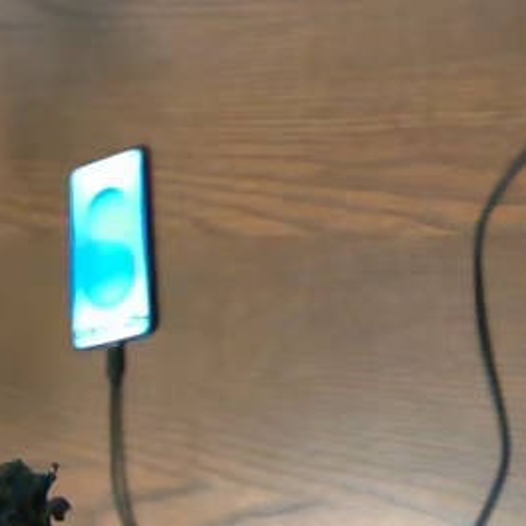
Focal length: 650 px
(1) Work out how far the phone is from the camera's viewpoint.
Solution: about 50.6 centimetres
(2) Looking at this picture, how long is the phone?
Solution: about 15.4 centimetres
